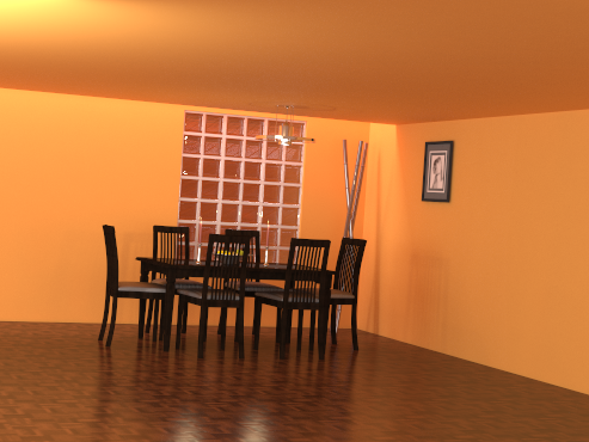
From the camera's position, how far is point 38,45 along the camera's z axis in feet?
16.6

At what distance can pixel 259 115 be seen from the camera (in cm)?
866

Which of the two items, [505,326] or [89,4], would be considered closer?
[89,4]

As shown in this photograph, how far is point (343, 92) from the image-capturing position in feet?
21.2

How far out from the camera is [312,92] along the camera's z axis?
6550mm

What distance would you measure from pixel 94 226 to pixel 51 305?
0.69 metres

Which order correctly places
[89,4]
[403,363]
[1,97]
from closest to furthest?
1. [89,4]
2. [403,363]
3. [1,97]

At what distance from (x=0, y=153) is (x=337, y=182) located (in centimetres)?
284

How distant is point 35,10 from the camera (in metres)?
4.03

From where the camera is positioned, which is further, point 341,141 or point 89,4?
point 341,141

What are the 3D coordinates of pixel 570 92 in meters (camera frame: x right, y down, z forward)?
(1.47, -0.69, 5.87)

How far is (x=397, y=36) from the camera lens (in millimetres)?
4267

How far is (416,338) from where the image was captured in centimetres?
828

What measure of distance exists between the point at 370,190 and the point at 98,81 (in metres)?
3.15

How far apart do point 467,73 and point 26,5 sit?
2299 millimetres

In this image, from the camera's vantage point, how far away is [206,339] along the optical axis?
24.8 ft

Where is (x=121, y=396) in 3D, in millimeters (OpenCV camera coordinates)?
(-873, 884, 5301)

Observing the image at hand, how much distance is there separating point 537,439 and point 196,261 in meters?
3.08

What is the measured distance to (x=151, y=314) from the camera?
306 inches

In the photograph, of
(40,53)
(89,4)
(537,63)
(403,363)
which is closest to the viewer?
(89,4)

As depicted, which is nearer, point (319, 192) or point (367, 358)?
point (367, 358)

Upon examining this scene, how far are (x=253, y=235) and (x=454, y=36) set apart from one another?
4.13 meters

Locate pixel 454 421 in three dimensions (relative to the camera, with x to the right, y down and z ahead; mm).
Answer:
(785, 991, 5385)
